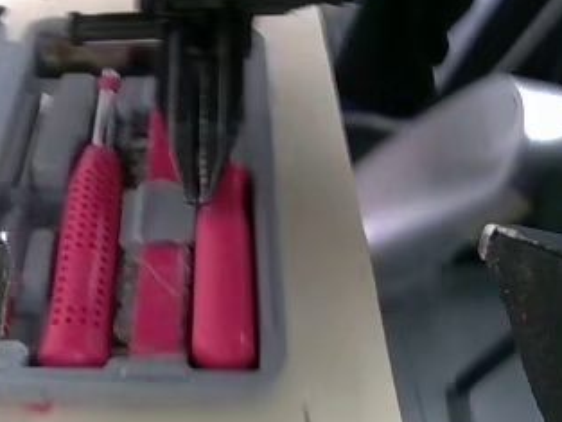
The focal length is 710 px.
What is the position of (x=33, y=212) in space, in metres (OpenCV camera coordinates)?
(-0.098, 0.001, 0.269)

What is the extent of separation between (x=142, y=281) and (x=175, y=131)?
0.054 metres

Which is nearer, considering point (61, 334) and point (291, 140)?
point (61, 334)

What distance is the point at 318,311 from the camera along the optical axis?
0.269 metres

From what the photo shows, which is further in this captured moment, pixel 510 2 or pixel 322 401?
pixel 510 2

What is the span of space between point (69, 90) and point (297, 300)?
0.139 meters

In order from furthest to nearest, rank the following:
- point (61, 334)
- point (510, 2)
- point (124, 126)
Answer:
point (510, 2), point (124, 126), point (61, 334)

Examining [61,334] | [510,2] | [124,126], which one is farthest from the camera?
[510,2]

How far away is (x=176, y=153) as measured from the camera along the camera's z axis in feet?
0.821

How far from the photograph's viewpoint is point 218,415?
23.8 cm

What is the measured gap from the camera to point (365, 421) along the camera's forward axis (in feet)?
0.806

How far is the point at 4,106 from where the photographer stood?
0.959 feet

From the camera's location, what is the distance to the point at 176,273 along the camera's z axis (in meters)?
0.250

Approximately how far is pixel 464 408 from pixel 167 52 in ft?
2.899

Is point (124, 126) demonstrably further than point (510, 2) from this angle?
No

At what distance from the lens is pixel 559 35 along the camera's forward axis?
0.803 m

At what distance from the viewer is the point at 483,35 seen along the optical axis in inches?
34.07

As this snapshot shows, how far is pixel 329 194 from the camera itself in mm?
306

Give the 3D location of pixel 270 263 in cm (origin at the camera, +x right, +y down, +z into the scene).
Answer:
(-0.4, 1.9, 26.1)

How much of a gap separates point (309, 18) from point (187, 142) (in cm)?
17.4

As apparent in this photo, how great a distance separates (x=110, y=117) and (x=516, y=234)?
0.754 ft

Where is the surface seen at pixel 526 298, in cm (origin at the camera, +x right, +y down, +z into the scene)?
(3.1, 1.1, 9.6)

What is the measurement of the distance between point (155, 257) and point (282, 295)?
48 millimetres
